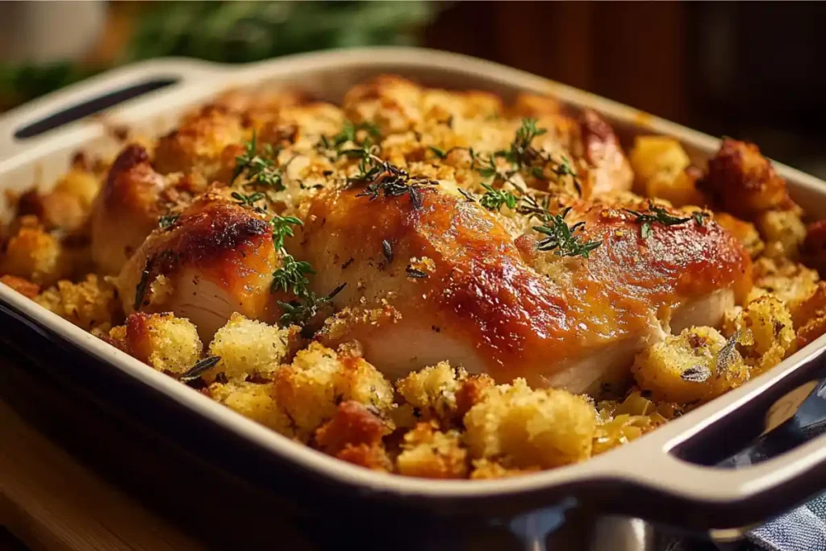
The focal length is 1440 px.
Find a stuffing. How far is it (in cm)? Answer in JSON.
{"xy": [530, 426], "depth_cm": 40.3}
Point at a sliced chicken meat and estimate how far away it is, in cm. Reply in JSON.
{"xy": [511, 285], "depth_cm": 44.8}
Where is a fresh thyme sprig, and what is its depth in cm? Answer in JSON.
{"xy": [389, 181], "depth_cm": 47.6}
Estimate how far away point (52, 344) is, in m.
0.446
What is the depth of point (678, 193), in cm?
55.2
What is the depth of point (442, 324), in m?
0.442
